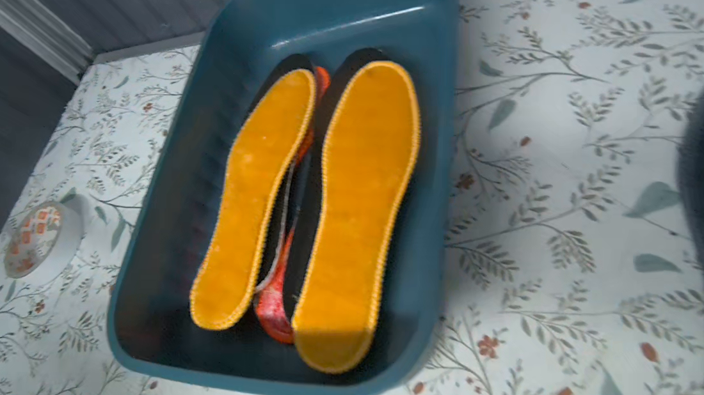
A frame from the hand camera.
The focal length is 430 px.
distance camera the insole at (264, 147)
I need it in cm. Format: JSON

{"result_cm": 37.3}

